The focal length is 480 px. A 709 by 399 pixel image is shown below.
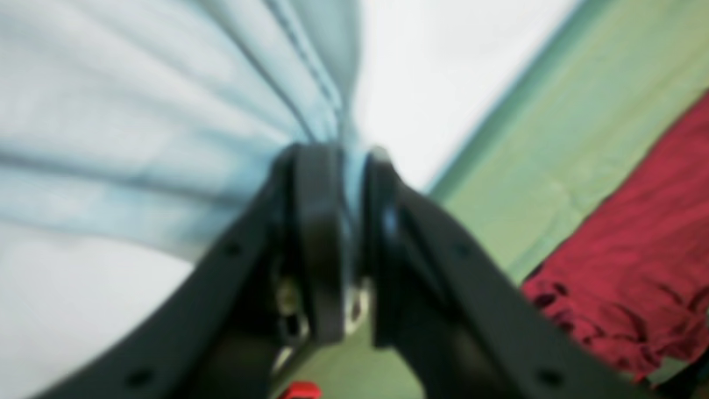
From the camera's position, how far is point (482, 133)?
0.265 meters

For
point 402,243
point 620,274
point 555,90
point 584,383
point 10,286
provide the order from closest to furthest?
point 584,383, point 402,243, point 10,286, point 555,90, point 620,274

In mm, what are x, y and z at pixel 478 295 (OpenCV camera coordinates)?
(18, 14, 72)

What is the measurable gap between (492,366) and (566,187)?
0.297 metres

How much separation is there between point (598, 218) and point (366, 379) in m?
0.220

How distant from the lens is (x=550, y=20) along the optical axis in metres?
0.242

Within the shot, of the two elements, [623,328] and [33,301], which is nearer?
[33,301]

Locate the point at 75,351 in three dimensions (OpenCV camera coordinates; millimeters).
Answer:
(-116, 63, 197)

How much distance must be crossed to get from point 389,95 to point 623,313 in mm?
476

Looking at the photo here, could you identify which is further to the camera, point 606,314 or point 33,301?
point 606,314

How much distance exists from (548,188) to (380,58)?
172 mm

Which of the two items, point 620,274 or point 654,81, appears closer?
point 654,81

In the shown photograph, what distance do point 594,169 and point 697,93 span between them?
87 mm

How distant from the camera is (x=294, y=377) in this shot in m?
0.294

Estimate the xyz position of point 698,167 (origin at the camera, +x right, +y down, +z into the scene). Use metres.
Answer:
(0.285, -0.027, 0.399)

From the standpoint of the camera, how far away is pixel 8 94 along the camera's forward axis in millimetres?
130

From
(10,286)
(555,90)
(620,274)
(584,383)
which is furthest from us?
(620,274)

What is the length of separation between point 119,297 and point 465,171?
0.186m

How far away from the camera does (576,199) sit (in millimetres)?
345

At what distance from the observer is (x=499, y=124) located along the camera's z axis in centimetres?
26.5

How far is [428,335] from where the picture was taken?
0.277 ft

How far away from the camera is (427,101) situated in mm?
235

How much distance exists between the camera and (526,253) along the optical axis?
1.161ft
